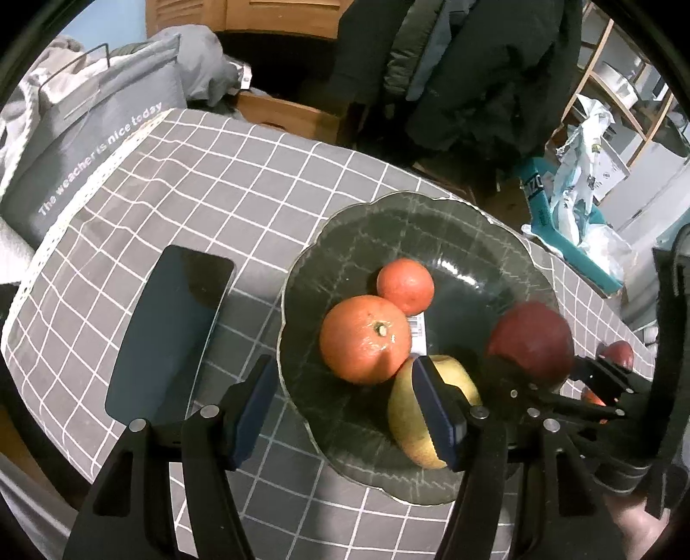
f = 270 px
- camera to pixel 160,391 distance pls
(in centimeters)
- Approximately 15 cm.
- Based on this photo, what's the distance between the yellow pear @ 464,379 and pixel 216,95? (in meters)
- Looks like 0.70 m.
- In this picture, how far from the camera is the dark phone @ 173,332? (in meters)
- Roughly 0.17 m.
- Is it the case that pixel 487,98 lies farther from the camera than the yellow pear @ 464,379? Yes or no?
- Yes
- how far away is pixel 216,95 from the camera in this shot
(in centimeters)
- 44 cm, roughly.
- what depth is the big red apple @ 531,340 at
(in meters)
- Around 0.13 m.
